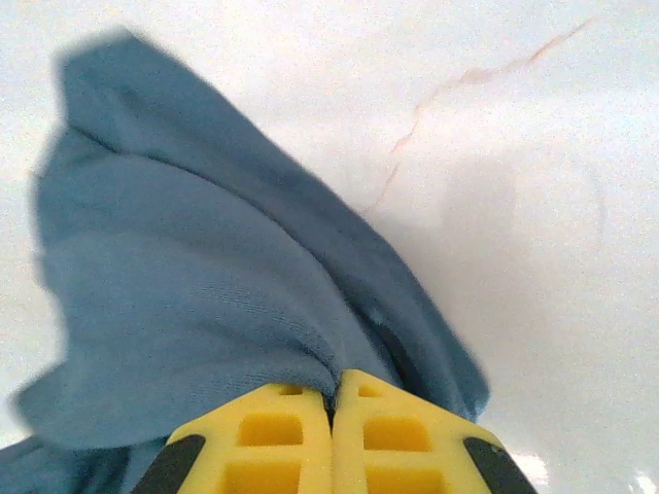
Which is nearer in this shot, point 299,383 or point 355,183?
point 299,383

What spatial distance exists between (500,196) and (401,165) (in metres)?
0.046

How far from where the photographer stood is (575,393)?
0.581ft

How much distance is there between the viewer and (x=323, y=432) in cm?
6.4

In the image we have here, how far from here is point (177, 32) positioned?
21.8 cm

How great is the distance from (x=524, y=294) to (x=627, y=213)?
5.1 cm

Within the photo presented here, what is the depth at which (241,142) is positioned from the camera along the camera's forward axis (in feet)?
0.691

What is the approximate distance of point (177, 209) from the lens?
0.193 metres

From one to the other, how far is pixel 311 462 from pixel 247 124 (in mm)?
186

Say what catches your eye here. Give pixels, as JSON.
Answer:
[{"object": "t-shirt", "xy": [185, 288]}]

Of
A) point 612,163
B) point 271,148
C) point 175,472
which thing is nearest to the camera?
point 175,472

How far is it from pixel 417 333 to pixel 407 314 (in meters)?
0.010

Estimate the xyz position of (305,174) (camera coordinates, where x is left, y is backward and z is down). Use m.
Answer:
(0.011, -0.204, -0.037)

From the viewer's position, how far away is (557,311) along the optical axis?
17.5 centimetres

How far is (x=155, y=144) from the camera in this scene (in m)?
0.213

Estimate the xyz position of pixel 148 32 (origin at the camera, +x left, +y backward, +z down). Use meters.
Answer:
(0.100, -0.224, -0.120)

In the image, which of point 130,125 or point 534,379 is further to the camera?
point 130,125

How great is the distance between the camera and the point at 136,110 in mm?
221
